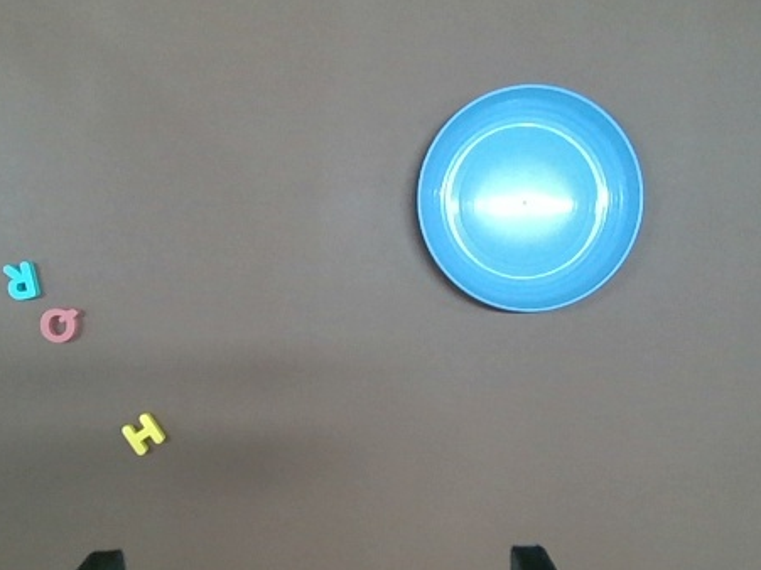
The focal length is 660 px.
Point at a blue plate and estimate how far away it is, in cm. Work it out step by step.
Position in the image: (530, 174)
Opposite edges: (529, 85), (529, 311)
Span in pixels = 311 − 85 = 226 px
True span ≈ 19.7 cm
Depth = focal length × true span / span in pixels = 660 × 19.7 / 226 = 57.5 cm
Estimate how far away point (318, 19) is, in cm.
58.6
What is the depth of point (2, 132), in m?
0.599
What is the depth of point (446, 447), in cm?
61.2
